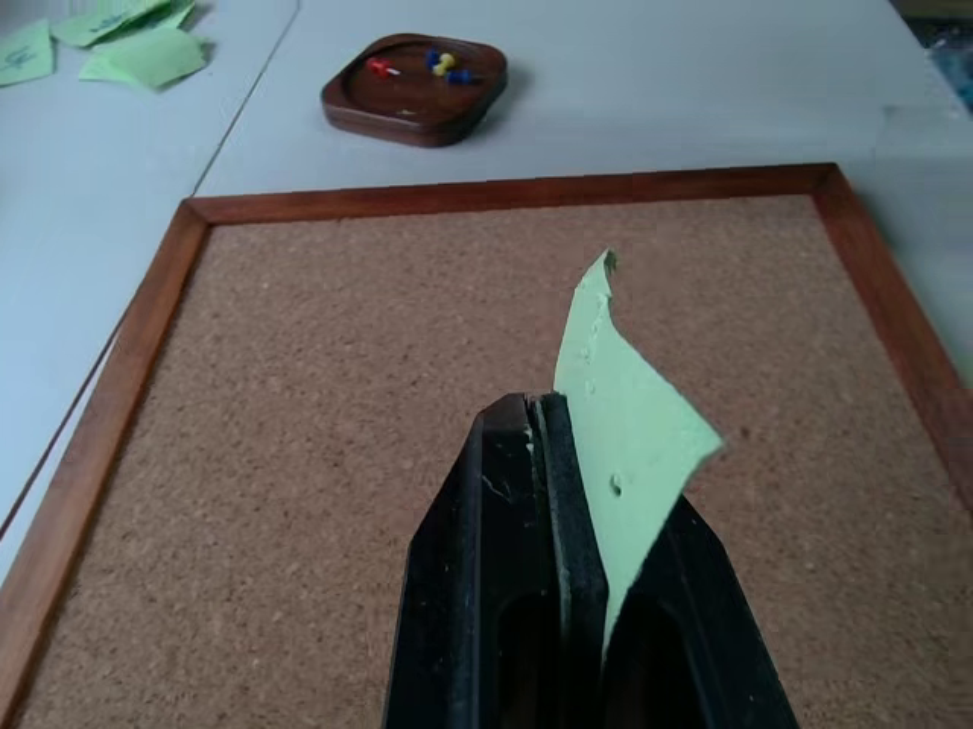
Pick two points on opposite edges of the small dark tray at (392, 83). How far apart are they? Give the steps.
Real span ≈ 8.8 cm
Edges: (338, 73), (493, 104)
Span in pixels = √((493 − 338)² + (104 − 73)²) = 158 px
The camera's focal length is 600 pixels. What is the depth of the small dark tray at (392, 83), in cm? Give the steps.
Depth = focal length × real span / span in pixels = 600 × 8.8 / 158 = 33.4 cm
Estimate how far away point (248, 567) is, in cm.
17.2
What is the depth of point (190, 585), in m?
0.17
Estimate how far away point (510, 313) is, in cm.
22.4
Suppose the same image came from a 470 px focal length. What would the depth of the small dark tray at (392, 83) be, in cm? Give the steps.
Depth = focal length × real span / span in pixels = 470 × 8.8 / 158 = 26.2 cm
